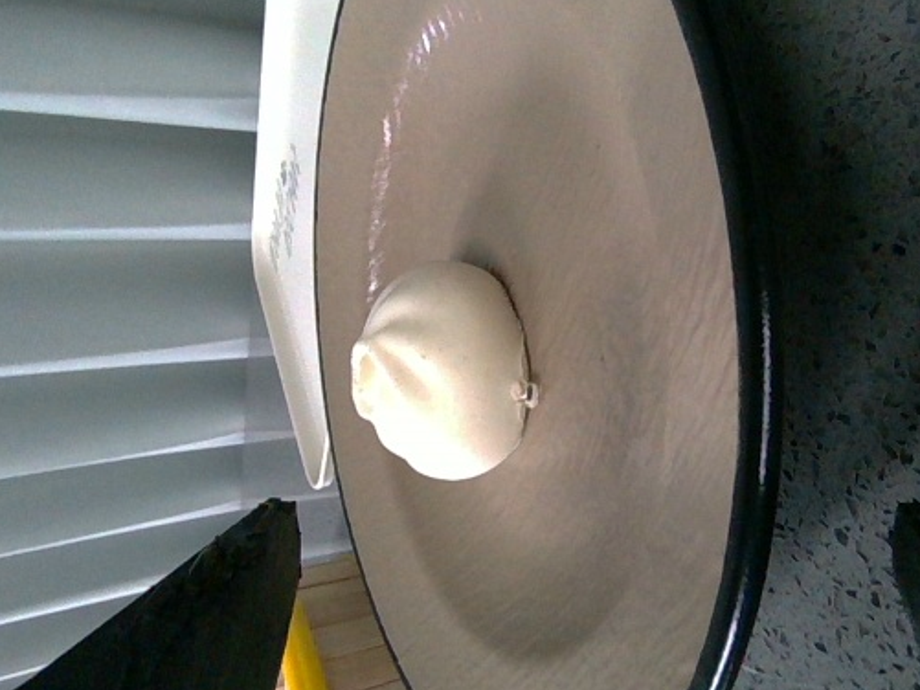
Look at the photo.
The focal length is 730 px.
(1) In the gripper's frame, what is the left/right and up/down move toward the beige plate @ (515, 120)? Use millimetres.
Solution: 9 millimeters to the left / 30 millimeters up
(2) would 50 millimeters of forward travel leave the gripper short of the beige plate @ (515, 120)
(Y/N)
Solution: Y
